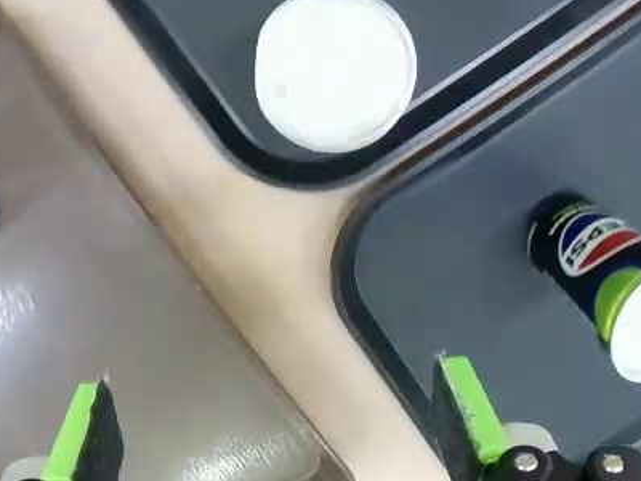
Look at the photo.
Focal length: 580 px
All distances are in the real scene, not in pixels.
Can you estimate how far pixel (553, 162) is from pixel (454, 292)? -> 93 millimetres.
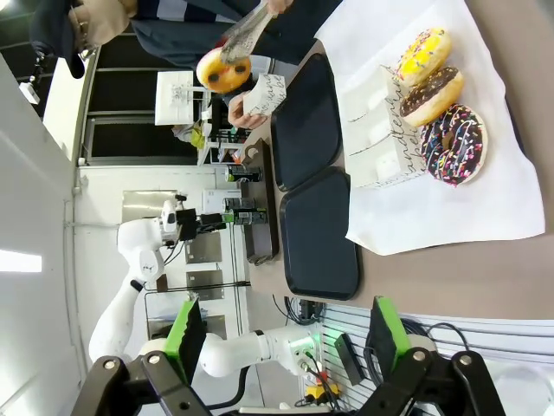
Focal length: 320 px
Can you estimate how far pixel (145, 27) is from pixel (157, 149)? -> 3426 millimetres.
